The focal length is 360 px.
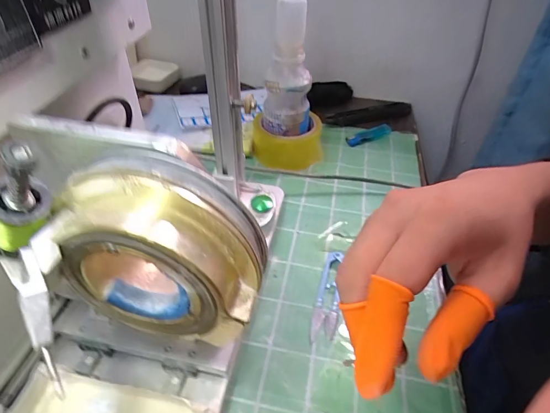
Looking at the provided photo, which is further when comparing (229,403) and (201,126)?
(201,126)

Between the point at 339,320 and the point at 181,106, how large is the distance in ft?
1.354

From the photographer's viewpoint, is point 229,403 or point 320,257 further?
point 320,257

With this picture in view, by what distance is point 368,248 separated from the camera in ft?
0.630

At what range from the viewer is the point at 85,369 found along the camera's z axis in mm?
278

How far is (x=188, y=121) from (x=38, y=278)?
1.340 feet

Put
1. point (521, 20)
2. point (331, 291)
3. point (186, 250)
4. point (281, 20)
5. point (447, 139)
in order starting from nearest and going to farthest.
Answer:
point (186, 250) → point (331, 291) → point (281, 20) → point (521, 20) → point (447, 139)

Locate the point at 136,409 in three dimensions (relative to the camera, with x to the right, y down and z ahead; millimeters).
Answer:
(-101, 148, 261)

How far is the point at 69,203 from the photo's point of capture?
0.609 ft

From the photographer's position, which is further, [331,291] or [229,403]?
[331,291]

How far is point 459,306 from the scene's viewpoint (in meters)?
0.182

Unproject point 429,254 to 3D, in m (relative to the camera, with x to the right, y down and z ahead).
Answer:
(0.074, 0.023, 0.174)

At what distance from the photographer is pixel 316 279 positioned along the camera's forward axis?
37.9 centimetres

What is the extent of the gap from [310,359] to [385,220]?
176mm

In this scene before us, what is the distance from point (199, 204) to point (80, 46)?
0.588 ft

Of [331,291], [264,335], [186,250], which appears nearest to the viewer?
[186,250]

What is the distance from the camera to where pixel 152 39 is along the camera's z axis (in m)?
0.609

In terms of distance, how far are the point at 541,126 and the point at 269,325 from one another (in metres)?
0.497

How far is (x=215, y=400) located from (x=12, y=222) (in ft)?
0.617

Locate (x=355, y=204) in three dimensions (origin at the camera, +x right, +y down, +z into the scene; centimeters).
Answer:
(10.3, -0.3, 46.4)

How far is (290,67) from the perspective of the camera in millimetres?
438

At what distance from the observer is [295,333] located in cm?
33.3

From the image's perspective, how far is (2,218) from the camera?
163 millimetres
